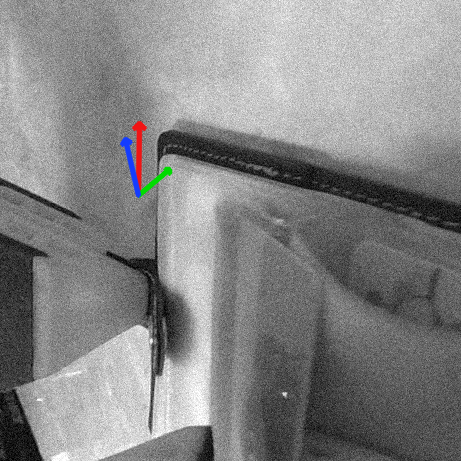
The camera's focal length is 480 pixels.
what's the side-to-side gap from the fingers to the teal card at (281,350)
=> Right 0.6 centimetres
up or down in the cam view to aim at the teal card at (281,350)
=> Up
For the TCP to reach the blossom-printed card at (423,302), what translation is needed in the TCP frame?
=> Right 2.8 centimetres, up 3.6 centimetres, back 0.5 centimetres
